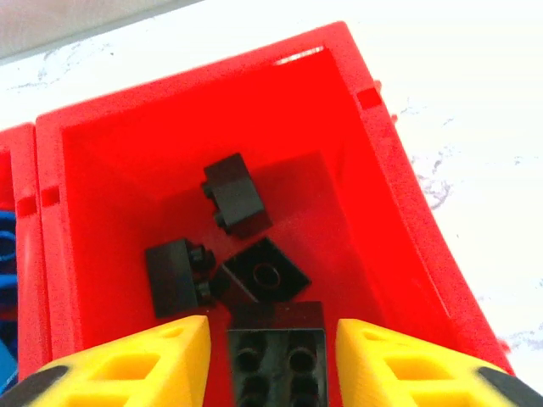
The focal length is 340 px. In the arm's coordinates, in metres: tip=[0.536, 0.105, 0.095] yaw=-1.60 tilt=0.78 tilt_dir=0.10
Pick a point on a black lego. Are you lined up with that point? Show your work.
Black lego: at (277, 357)
Spot straight below the gripper: (273, 335)
Offset right in the image ≈ 0.002 m
Offset up in the image ≈ -0.005 m
Image right, in the arm's axes = (cos(yaw), sin(yaw)) = (cos(-1.60), sin(-1.60)) = (-0.029, -1.000)
Image up, in the arm's axes = (-sin(yaw), cos(yaw)) = (1.000, -0.029)
Move = offset right × image right + offset up × image up = 0.002 × (-0.029, -1.000) + (-0.005) × (1.000, -0.029) = (-0.005, -0.002) m
Target = tip + move = (0.536, 0.105) + (-0.005, -0.002) = (0.531, 0.103) m
Distance to move = √((-0.005)² + (-0.002)²) = 0.005 m
Lined up (within 0.02 m)? 0.005 < 0.02, so yes
